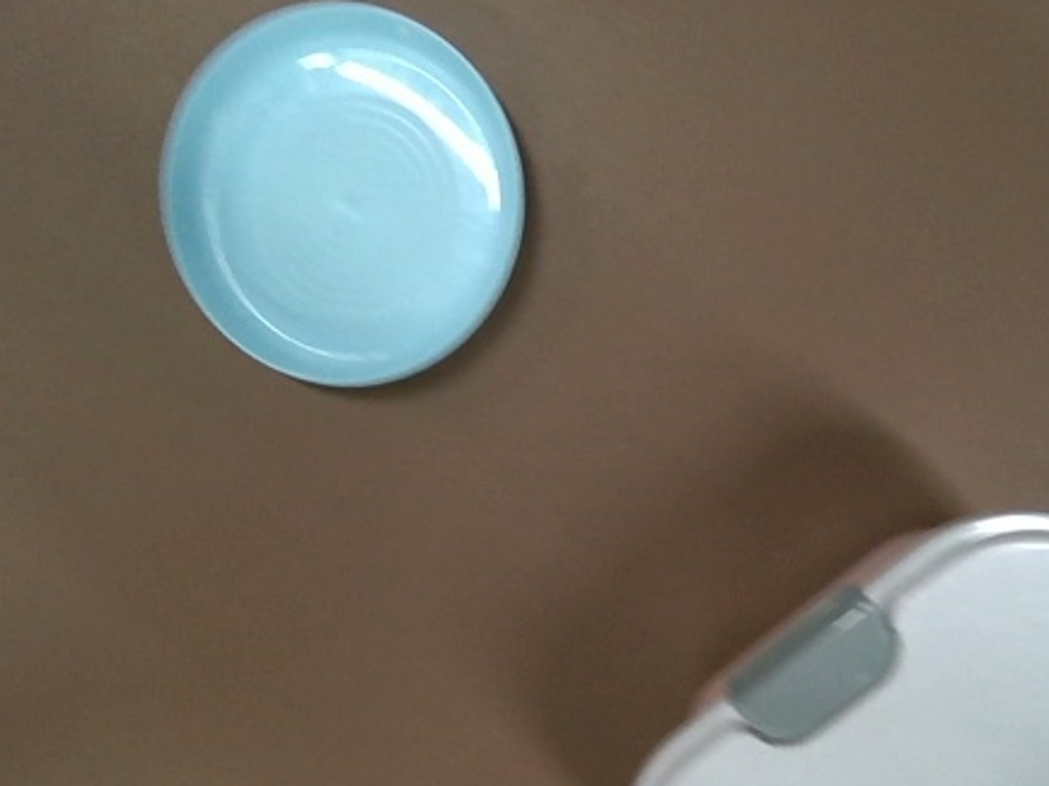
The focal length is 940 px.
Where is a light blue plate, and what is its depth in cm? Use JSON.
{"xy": [342, 163], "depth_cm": 47.7}
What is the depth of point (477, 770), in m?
0.53
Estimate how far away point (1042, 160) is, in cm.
46.2
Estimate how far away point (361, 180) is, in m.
0.48
